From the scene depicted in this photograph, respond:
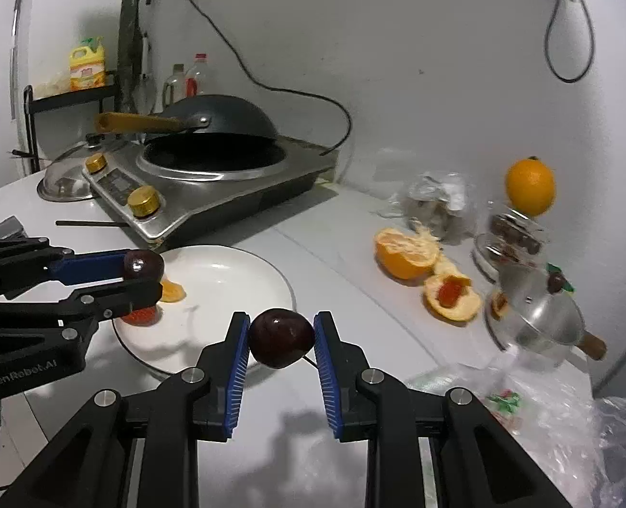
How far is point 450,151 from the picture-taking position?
53.1 cm

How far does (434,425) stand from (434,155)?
58.7 cm

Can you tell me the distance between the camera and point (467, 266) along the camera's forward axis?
1.557ft

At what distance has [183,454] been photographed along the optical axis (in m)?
0.049

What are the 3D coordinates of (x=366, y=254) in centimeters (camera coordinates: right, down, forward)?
(8.3, 0.1, 45.1)

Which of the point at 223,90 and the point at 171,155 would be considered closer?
the point at 171,155

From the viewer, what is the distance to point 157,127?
0.359 metres

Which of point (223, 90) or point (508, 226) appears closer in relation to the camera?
point (508, 226)

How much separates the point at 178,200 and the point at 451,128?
1.695 feet

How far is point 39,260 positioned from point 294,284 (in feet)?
0.937

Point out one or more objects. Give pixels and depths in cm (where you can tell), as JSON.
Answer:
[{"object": "crumpled bag", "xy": [573, 432]}, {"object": "plate", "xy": [237, 274], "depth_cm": 33.3}]

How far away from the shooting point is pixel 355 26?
494 millimetres

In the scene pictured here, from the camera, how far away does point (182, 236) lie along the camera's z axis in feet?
1.138

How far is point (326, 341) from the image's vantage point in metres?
0.102

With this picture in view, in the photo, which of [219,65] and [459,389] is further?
[219,65]

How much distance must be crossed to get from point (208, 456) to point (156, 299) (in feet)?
0.438

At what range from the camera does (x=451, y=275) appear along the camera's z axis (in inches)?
14.29

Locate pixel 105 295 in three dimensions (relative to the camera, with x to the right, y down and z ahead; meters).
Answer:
(-0.104, 0.022, 0.122)
